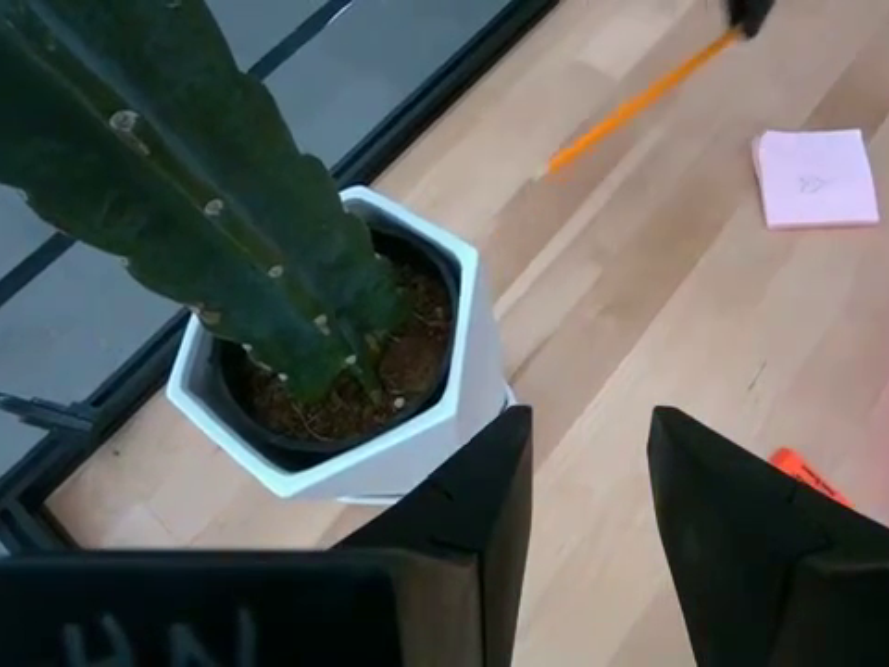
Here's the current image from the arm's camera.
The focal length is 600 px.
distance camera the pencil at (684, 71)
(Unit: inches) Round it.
19 inches
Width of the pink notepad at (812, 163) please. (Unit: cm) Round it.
8 centimeters
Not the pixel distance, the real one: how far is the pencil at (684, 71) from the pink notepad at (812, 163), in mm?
134 millimeters
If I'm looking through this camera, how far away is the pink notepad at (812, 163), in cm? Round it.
43 centimeters
